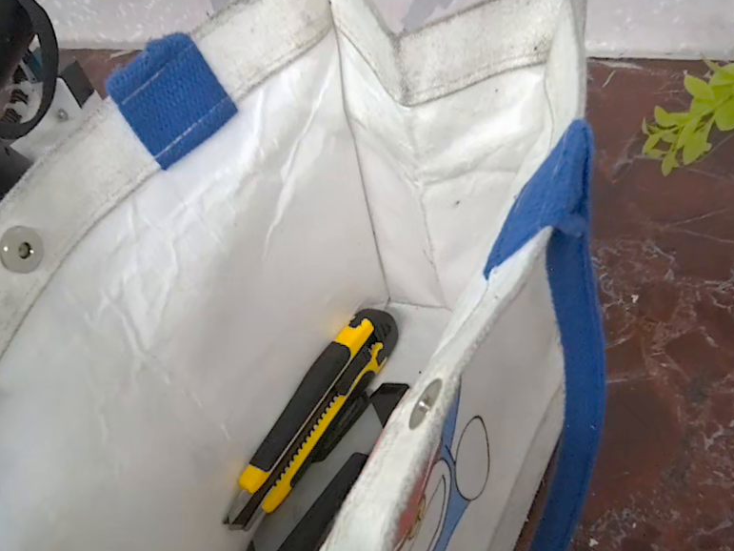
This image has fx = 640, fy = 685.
Determine whether the spot at x=554, y=252 is located at a distance greater than 3.3 inches from the camera.
(1) Yes (2) No
1
Determine whether the spot at x=367, y=409 is located at a distance greater than 10 inches from the camera.
(1) Yes (2) No
1
Determine whether the spot at x=329, y=117 is located at a distance greater than 20 inches from the camera.
(1) Yes (2) No
2
Determine whether the spot at x=682, y=87 is located at a distance greater than 42 inches from the camera.
(1) Yes (2) No
2
Determine whether the spot at x=291, y=111 is located at a distance greater than 20 inches from the camera.
(1) No (2) Yes
1
Determine whether the spot at x=66, y=485 is located at a distance greater than 4.1 inches from the camera.
(1) Yes (2) No
1
